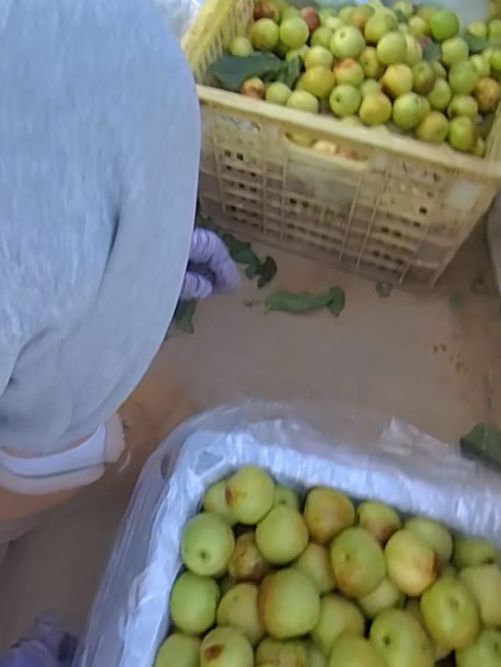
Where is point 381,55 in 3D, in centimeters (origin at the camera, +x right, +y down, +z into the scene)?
(14.9, -31.7, 57.8)

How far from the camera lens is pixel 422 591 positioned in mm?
365

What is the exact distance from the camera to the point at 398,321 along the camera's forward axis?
27.33 inches

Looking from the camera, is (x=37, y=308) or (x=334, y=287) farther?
(x=334, y=287)

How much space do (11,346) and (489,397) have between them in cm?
58.2

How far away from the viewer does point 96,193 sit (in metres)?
0.190

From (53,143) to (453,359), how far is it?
0.595 metres

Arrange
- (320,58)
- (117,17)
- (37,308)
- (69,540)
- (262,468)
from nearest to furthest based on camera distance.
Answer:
(117,17), (37,308), (262,468), (320,58), (69,540)

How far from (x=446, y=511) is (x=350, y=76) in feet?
1.456

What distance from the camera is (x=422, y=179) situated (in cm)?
51.4

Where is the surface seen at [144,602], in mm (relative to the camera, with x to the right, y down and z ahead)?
(-68, 167, 384)

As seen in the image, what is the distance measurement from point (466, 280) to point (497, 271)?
4.5cm

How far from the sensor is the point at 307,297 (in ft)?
2.296

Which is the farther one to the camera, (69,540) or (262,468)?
(69,540)

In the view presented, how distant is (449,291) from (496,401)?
0.476 feet

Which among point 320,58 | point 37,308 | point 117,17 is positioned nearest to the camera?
point 117,17

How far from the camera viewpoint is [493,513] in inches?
15.44

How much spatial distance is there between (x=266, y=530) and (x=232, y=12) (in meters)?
0.538

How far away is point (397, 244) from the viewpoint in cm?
62.7

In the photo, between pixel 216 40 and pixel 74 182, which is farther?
pixel 216 40

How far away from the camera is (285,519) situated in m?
0.387

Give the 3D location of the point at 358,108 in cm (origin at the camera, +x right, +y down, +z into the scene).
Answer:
(12.1, -25.6, 58.4)

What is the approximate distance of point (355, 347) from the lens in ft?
2.271
